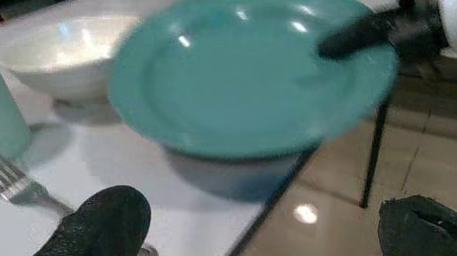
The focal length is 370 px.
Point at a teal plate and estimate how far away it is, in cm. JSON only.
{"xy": [220, 76], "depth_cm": 31.7}
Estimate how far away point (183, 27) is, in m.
0.35
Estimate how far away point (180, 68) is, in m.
0.33
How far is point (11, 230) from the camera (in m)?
0.26
